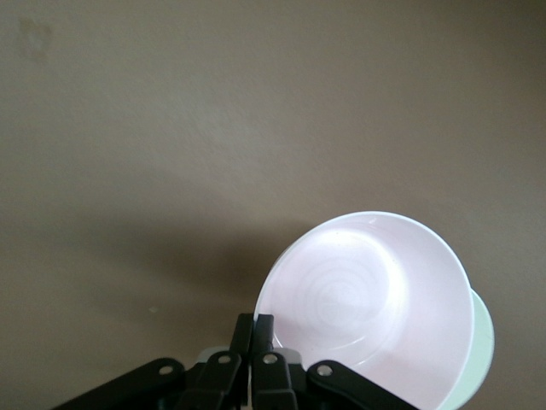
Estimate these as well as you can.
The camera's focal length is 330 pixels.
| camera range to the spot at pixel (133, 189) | 25.9 centimetres |
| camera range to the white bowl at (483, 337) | 30.4 centimetres |
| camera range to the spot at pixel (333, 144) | 28.4 centimetres |
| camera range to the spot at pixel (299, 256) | 19.9 centimetres |
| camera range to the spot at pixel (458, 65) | 29.8 centimetres |
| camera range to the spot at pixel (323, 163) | 28.3 centimetres |
